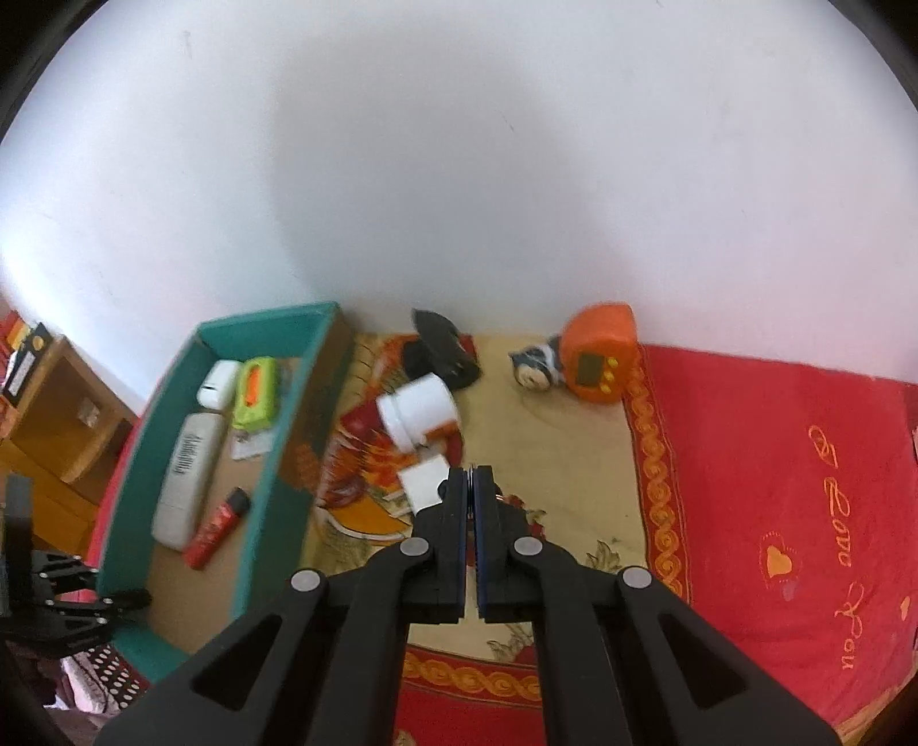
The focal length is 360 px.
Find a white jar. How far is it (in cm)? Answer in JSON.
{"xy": [421, 410], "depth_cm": 21.7}
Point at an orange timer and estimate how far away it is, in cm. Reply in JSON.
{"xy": [599, 355], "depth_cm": 20.6}
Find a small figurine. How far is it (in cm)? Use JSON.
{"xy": [534, 362], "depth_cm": 23.2}
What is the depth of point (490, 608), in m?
0.067
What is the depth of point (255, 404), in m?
0.256
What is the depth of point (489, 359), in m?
0.280
